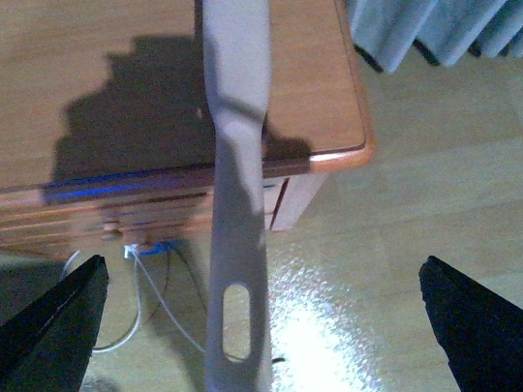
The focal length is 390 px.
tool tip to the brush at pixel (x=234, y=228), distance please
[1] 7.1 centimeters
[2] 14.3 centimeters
1
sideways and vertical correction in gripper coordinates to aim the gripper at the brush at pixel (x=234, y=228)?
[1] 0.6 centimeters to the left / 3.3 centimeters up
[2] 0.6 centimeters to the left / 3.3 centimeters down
2
